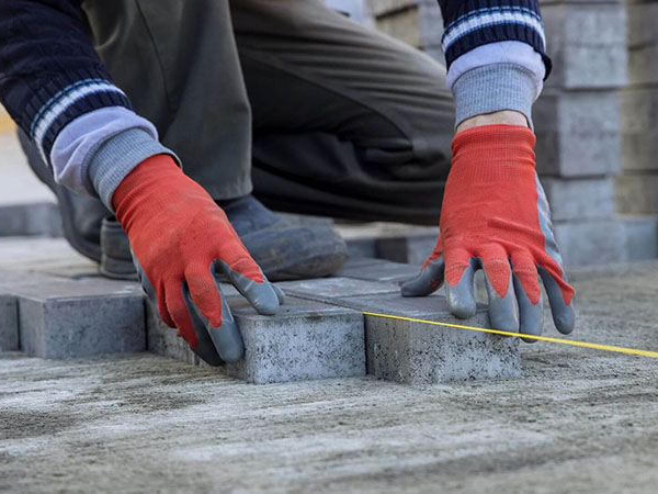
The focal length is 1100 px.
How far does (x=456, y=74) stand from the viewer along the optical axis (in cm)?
191

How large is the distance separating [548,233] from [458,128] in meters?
0.24

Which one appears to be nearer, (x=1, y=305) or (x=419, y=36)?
(x=1, y=305)

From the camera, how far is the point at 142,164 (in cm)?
185

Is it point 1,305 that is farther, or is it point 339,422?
point 1,305

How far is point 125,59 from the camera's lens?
7.69ft

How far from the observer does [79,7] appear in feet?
7.03

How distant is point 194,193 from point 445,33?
1.77 feet

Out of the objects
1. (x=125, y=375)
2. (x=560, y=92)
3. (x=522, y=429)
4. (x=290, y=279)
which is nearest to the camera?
(x=522, y=429)

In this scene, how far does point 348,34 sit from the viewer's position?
9.58 ft

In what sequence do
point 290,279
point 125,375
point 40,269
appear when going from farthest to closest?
1. point 40,269
2. point 290,279
3. point 125,375

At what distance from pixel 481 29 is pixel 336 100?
1.00m

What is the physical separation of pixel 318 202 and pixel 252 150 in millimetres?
231

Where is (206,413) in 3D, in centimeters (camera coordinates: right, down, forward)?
(-17, 23, 151)

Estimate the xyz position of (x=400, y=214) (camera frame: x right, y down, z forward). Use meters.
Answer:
(0.20, -0.09, 2.99)

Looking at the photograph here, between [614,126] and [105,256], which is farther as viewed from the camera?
[614,126]

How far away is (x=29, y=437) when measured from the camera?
4.67 ft

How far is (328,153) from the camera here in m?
2.91

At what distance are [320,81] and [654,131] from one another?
65.3 inches

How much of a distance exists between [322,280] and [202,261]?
1.77 ft

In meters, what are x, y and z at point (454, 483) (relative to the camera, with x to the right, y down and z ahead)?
(0.12, 0.23, 1.09)

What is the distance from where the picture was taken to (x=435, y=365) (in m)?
1.63

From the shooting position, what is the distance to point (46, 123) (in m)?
1.92
